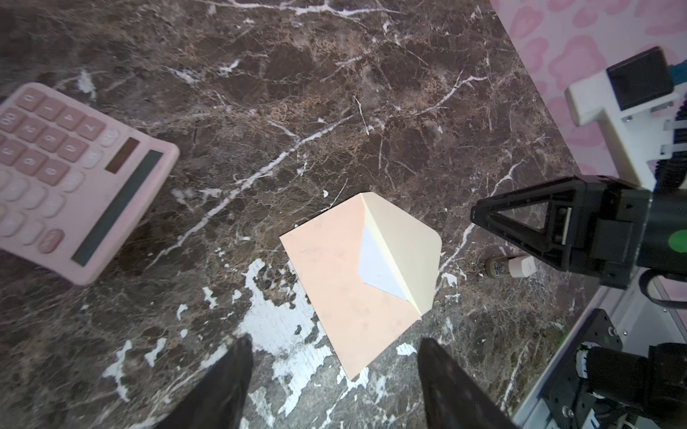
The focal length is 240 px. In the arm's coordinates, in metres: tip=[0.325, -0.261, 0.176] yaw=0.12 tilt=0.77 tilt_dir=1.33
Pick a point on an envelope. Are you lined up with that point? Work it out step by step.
Envelope: pixel (363, 238)
Going straight down, the gripper lands at: (278, 307)
Error right in the image ≈ 0.096 m
Error up in the image ≈ 0.069 m
Image right, in the arm's axes = (cos(yaw), sin(yaw)) = (cos(0.12), sin(0.12)) = (0.993, 0.120)
Image up, in the arm's axes = (-sin(yaw), cos(yaw)) = (-0.120, 0.993)
Move = error right * image right + error up * image up = 0.096 * (0.993, 0.120) + 0.069 * (-0.120, 0.993) = (0.087, 0.080) m
Target = tip + move = (0.325, -0.261) + (0.087, 0.080) = (0.412, -0.181) m
Length of the move = sqrt(0.087^2 + 0.080^2) = 0.118 m
Lined up (within 0.02 m)? 0.118 >= 0.02, so no
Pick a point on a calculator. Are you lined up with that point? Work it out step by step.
Calculator: pixel (84, 172)
Going straight down, the gripper lands at: (278, 307)
Error right in the image ≈ -0.164 m
Error up in the image ≈ 0.106 m
Image right, in the arm's axes = (cos(yaw), sin(yaw)) = (cos(0.12), sin(0.12)) = (0.993, 0.120)
Image up, in the arm's axes = (-sin(yaw), cos(yaw)) = (-0.120, 0.993)
Move = error right * image right + error up * image up = -0.164 * (0.993, 0.120) + 0.106 * (-0.120, 0.993) = (-0.176, 0.086) m
Target = tip + move = (0.325, -0.261) + (-0.176, 0.086) = (0.149, -0.175) m
Length of the move = sqrt((-0.176)^2 + 0.086^2) = 0.196 m
Lined up (within 0.02 m)? 0.196 >= 0.02, so no
